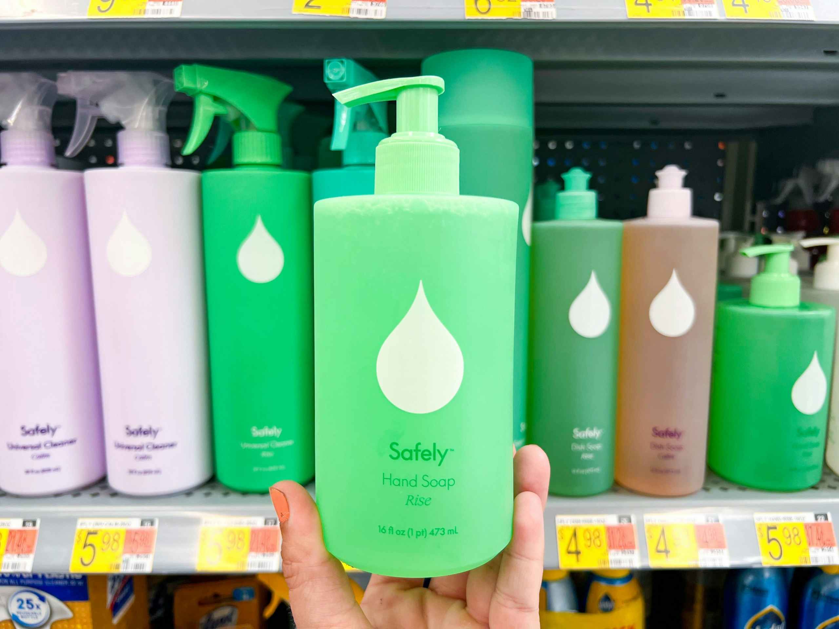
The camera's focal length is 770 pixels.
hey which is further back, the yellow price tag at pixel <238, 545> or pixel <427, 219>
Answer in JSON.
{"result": "yellow price tag at pixel <238, 545>"}
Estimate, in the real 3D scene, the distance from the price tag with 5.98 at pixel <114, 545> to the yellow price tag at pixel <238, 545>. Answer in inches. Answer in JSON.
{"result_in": 2.9}
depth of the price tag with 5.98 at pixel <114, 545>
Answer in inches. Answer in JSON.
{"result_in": 18.1}
